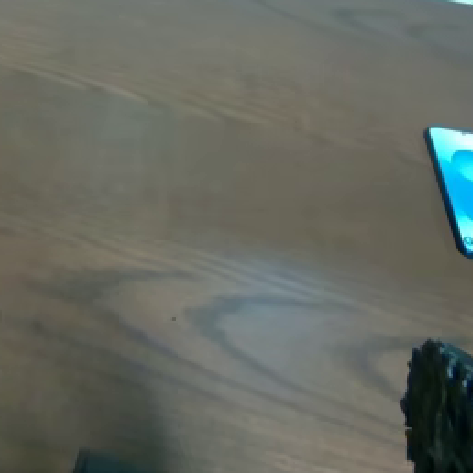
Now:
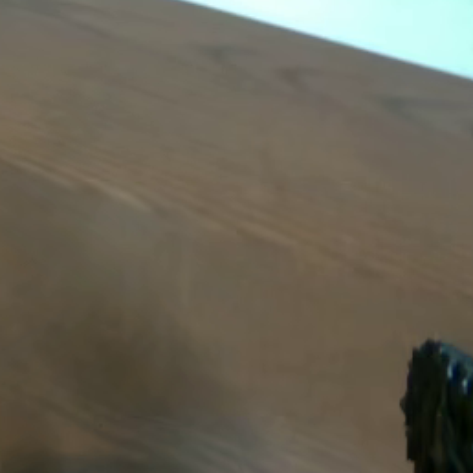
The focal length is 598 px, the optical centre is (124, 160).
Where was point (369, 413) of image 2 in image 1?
[323, 234]
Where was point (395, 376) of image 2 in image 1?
[342, 210]
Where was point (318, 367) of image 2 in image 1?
[283, 206]
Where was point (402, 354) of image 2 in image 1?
[348, 195]
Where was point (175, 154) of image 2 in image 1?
[161, 61]
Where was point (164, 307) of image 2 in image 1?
[162, 170]
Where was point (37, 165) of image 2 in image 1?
[49, 74]
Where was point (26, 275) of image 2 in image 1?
[52, 153]
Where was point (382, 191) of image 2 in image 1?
[332, 81]
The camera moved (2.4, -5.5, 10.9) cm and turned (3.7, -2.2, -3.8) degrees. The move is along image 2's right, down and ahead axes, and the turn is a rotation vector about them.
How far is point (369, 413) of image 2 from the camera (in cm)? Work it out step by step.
Same point in image 1: (323, 234)
Lens distortion: small
With the camera's turn undone = (323, 234) rotated by (-3.7, 2.2, 3.8) degrees = (344, 289)
Disparity in y = 289 - 413 = -124 px
Pixels from centre = 289 - 160 = 129 px
Depth = (focal length * move down - pixels from centre * move ahead) / disparity = (598 * (-5.5) - 129 * 10.9) / (-124) = (-3289 - 1406.1) / (-124) = -4695.1 / (-124) = 37.9 cm
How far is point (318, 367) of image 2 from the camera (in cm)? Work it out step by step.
Same point in image 1: (283, 206)
Lens distortion: small
With the camera's turn undone = (283, 206) rotated by (-3.7, 2.2, 3.8) degrees = (304, 257)
Disparity in y = 257 - 367 = -110 px
Pixels from centre = 257 - 160 = 97 px
Depth = (focal length * move down - pixels from centre * move ahead) / disparity = (598 * (-5.5) - 97 * 10.9) / (-110) = (-3289 - 1057.3) / (-110) = -4346.3 / (-110) = 39.5 cm
